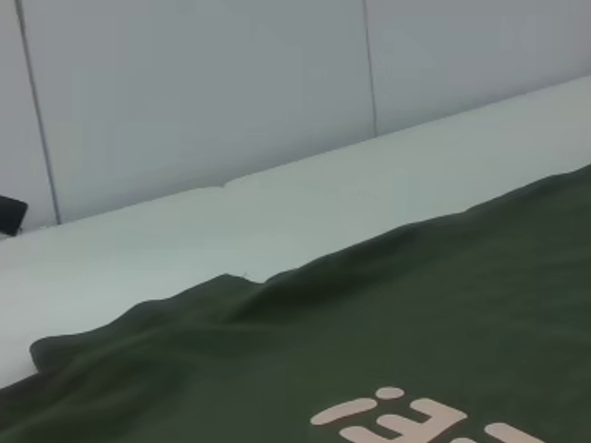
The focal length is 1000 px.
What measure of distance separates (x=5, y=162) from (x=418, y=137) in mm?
435

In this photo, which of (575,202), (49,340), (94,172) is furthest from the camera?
(94,172)

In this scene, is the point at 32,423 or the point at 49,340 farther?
the point at 49,340

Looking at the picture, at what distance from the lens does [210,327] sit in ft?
1.939

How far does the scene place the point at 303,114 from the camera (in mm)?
1081

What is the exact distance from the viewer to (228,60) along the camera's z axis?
1.018 m

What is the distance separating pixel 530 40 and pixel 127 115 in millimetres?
536

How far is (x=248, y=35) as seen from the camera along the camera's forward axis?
1026 millimetres

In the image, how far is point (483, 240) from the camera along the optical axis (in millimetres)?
706

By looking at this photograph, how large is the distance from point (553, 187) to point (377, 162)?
220 mm

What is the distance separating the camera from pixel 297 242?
0.764 metres

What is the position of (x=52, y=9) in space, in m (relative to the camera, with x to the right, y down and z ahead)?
(-0.221, -0.193, 0.906)

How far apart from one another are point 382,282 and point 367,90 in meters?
0.510

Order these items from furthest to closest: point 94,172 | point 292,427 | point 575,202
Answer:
1. point 94,172
2. point 575,202
3. point 292,427

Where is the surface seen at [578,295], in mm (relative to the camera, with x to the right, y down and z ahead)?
(161, 42, 588)

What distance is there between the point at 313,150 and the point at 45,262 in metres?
0.383

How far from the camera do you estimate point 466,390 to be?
0.487m

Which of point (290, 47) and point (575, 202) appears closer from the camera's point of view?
point (575, 202)

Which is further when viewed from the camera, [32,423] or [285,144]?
[285,144]

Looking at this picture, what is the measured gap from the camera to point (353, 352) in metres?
0.543

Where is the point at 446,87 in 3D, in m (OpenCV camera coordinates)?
(0.176, -0.156, 1.185)

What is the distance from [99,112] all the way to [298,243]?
0.957 ft

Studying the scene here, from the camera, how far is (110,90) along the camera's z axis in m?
0.950
